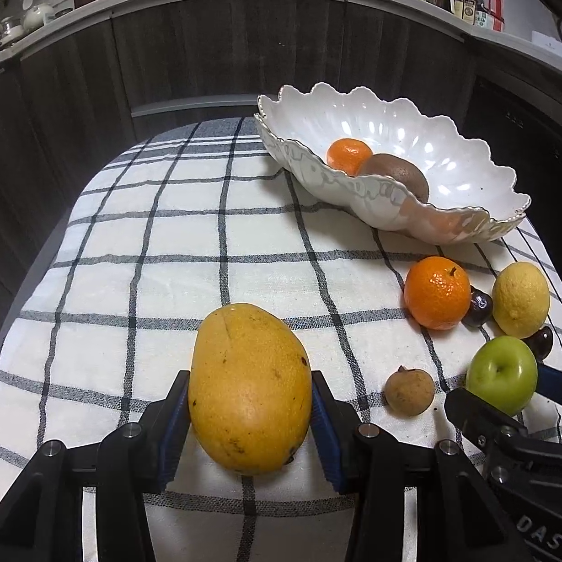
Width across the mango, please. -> 4.5 centimeters
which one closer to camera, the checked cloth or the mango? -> the mango
